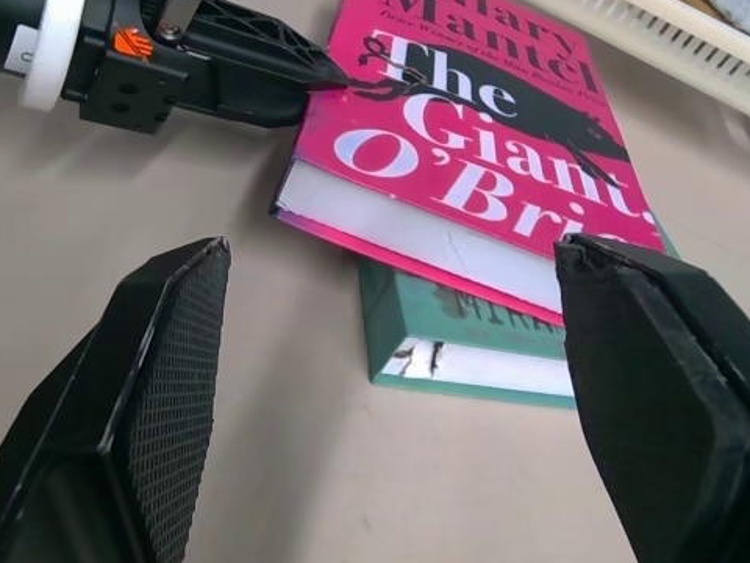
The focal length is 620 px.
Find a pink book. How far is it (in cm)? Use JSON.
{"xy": [472, 147], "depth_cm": 25.6}
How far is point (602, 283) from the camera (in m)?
0.08
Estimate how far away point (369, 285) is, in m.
0.25
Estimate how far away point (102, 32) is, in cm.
19.4
